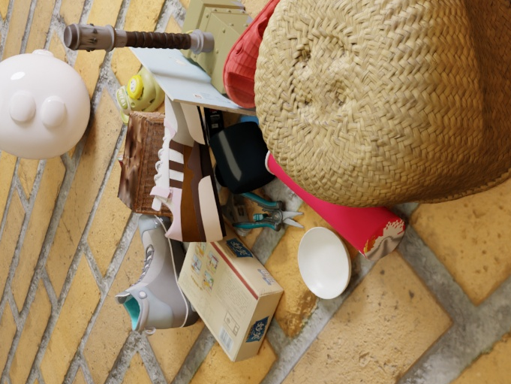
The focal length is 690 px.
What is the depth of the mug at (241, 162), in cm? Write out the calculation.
Opposite edges: (233, 124), (250, 191)
Real span parallel to the image plane ≈ 11.3 cm
Span in pixels = sqrt((250 - 233)^2 + (191 - 124)^2) = 69 px
Distance from the camera = focal length * real span / span in pixels = 690 * 11.3 / 69 = 113.0 cm
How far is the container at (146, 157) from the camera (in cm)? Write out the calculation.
Opposite edges: (138, 111), (144, 214)
Real span parallel to the image plane ≈ 19.3 cm
Span in pixels = sqrt((144 - 138)^2 + (214 - 111)^2) = 103 px
Distance from the camera = focal length * real span / span in pixels = 690 * 19.3 / 103 = 129.3 cm
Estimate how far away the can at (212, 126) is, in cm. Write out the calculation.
Opposite edges: (205, 107), (208, 144)
Real span parallel to the image plane ≈ 6.6 cm
Span in pixels = sqrt((208 - 205)^2 + (144 - 107)^2) = 37 px
Distance from the camera = focal length * real span / span in pixels = 690 * 6.6 / 37 = 123.1 cm
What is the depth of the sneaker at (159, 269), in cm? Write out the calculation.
Opposite edges: (142, 214), (167, 328)
Real span parallel to the image plane ≈ 22.8 cm
Span in pixels = sqrt((167 - 142)^2 + (328 - 214)^2) = 117 px
Distance from the camera = focal length * real span / span in pixels = 690 * 22.8 / 117 = 134.5 cm
